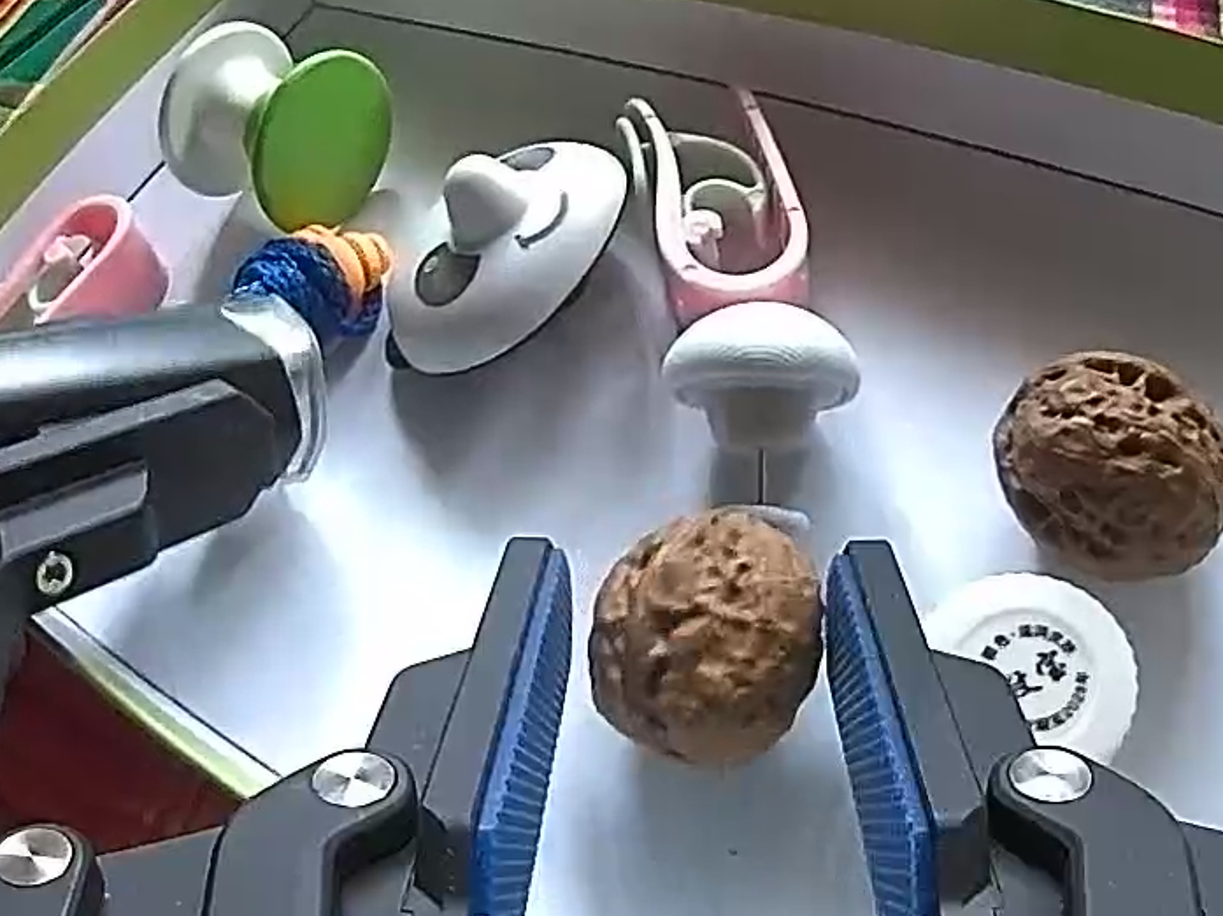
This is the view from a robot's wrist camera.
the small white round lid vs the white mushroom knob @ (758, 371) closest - the small white round lid
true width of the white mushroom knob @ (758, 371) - 20 millimetres
